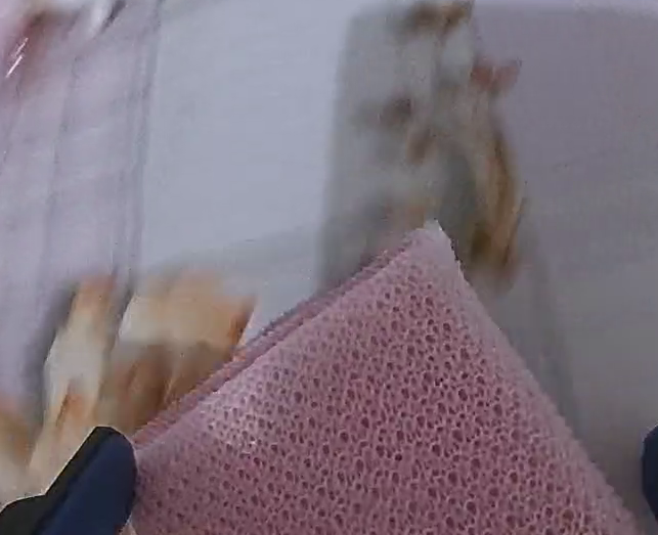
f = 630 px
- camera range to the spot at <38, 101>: 177 mm
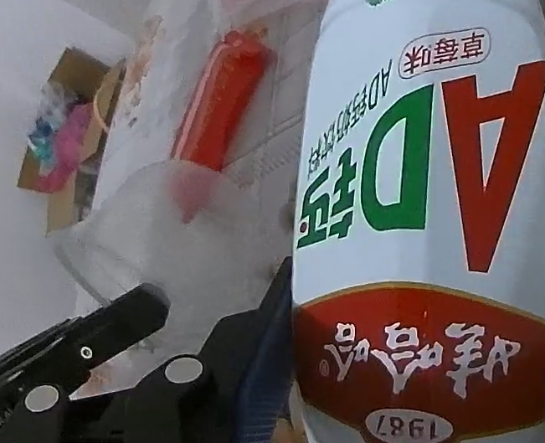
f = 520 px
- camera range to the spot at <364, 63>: 101 mm
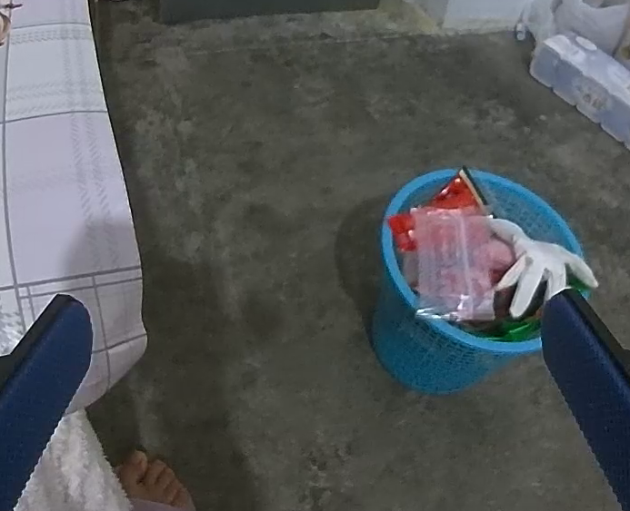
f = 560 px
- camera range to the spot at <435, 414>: 666 mm
